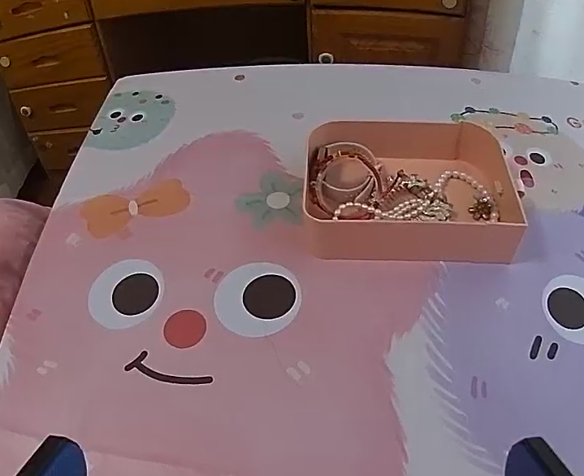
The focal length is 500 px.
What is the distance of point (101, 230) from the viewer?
447mm

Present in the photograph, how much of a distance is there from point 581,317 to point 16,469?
1.508ft

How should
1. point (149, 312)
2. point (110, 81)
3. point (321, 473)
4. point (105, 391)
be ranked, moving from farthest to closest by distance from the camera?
point (110, 81) > point (149, 312) > point (105, 391) > point (321, 473)

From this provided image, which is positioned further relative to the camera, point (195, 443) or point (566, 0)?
point (566, 0)

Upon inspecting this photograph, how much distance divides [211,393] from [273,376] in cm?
4.6

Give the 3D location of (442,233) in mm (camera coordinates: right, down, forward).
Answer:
(116, -5, 375)

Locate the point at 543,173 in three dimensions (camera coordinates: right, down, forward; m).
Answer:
(0.257, -0.071, 0.466)

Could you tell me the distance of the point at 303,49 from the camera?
3.988 ft

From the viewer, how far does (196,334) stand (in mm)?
370

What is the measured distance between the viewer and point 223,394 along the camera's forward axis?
0.338 m

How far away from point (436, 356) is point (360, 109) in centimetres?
30.3

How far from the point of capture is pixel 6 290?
2.060 ft

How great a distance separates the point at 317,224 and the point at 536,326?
19.1 centimetres

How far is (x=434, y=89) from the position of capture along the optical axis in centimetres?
56.6

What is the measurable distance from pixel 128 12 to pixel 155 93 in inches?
22.58

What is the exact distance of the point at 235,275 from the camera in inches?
15.92

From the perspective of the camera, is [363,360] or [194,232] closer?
[363,360]

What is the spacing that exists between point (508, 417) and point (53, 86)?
127.6 cm

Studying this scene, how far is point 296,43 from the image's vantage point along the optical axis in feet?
4.054

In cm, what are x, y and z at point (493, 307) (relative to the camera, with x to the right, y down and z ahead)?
(15.9, 5.3, 36.9)

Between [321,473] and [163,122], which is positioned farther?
[163,122]

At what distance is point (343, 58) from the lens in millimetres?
1070

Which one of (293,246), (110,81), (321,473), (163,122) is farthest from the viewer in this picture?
(110,81)
